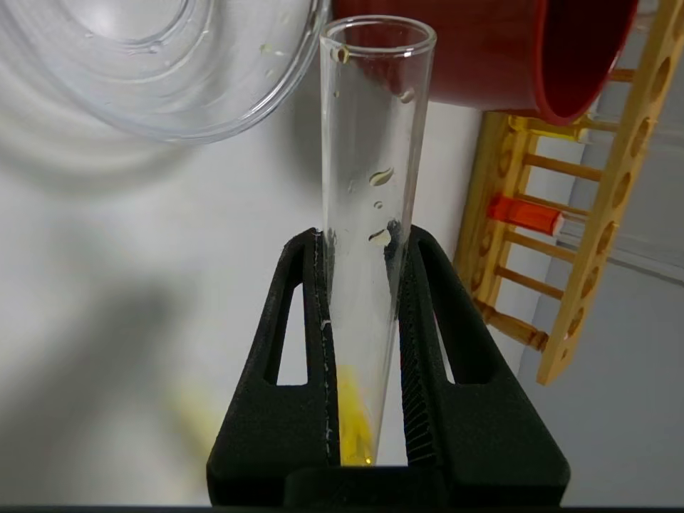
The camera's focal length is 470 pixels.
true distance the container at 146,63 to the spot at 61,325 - 90 mm
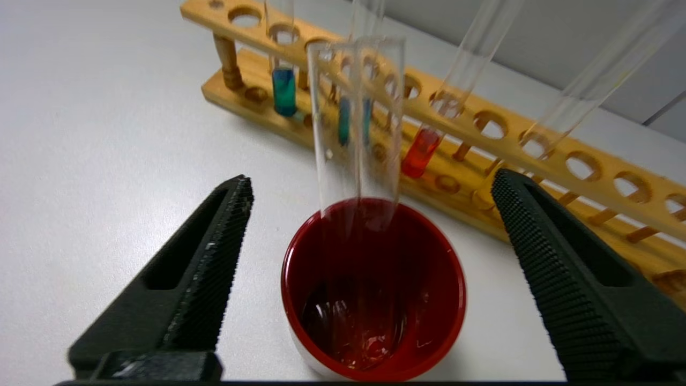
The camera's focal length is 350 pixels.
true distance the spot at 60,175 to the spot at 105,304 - 108 mm
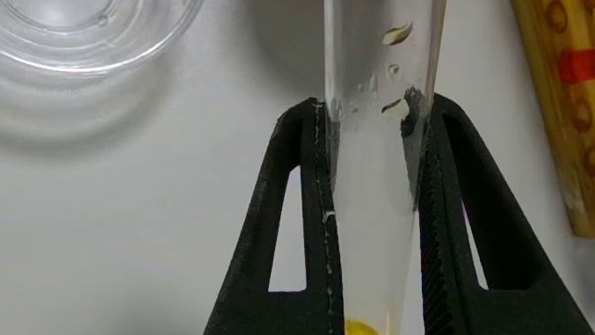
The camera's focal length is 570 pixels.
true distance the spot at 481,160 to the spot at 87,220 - 142 mm
